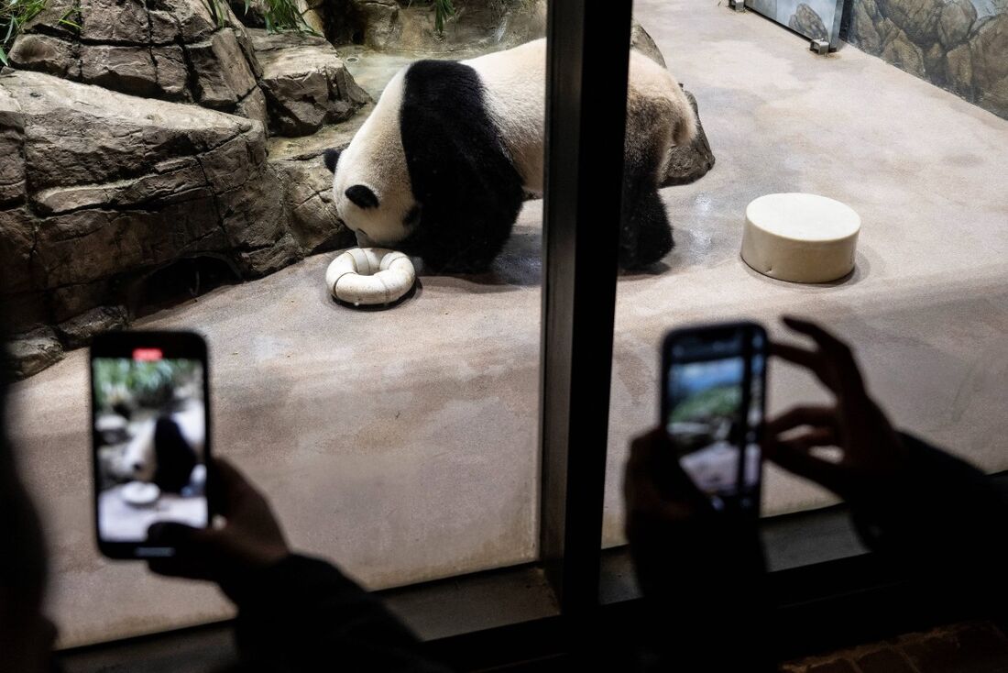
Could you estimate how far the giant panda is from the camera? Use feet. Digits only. 16.6
